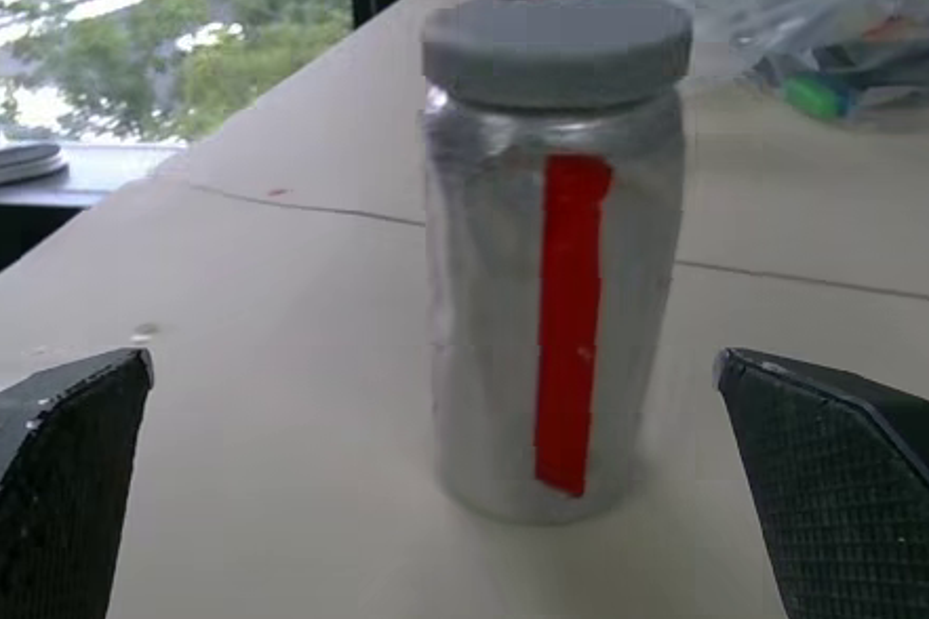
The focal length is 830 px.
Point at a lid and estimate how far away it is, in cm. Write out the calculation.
Location: (538, 49)
Edge pixels: (424, 49), (689, 49)
Apparent size = 689 - 424 = 265 px
Physical size ~ 4.2 cm
Depth = focal length * physical size / apparent size = 830 * 4.2 / 265 = 13.2 cm
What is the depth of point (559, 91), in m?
0.13
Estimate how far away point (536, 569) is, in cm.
15.0
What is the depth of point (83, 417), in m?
0.08
